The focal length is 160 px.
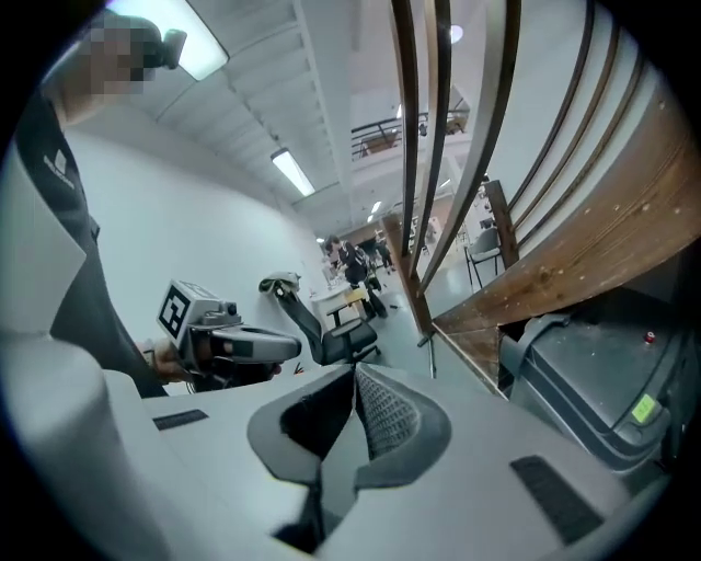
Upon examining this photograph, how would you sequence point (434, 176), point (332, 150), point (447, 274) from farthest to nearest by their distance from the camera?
point (447, 274), point (332, 150), point (434, 176)

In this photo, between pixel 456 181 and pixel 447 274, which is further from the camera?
pixel 456 181

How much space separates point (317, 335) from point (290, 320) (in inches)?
19.36

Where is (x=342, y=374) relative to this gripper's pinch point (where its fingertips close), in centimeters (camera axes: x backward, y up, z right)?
(1.3, -0.3, 0.0)

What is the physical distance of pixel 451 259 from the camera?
12.401 feet

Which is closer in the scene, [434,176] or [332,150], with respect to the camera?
[434,176]

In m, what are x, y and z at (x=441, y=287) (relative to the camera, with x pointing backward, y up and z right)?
(-2.760, -0.090, 1.594)

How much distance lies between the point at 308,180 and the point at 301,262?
1.315m

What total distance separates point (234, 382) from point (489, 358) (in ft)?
3.902

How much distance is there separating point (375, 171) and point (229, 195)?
307.3 cm

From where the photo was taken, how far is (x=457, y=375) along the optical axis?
1.083 m

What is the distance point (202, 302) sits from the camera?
184 mm

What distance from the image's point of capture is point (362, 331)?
145.8 cm

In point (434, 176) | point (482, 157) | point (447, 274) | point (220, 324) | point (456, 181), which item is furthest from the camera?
point (456, 181)

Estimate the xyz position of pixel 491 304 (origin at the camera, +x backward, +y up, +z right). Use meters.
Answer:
(-0.650, -0.102, 0.657)

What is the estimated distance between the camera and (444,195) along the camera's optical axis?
428.0 cm

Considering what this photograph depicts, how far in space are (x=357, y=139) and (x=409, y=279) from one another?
3656mm

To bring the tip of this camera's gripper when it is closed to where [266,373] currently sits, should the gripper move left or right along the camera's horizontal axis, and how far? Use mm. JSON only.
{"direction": "left", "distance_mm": 115}

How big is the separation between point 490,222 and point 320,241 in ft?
14.812

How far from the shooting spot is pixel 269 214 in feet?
7.163

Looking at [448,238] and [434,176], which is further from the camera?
[448,238]

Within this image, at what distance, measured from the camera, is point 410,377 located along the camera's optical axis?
0.265 ft

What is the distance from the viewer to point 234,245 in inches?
49.32

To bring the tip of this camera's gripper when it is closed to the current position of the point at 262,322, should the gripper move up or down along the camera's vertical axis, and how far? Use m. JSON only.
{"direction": "down", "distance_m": 0.276}

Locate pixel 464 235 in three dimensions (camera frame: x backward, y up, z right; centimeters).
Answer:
(-416.5, 137.8, 323.6)

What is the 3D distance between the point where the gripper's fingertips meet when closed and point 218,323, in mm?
199

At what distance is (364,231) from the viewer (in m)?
4.471
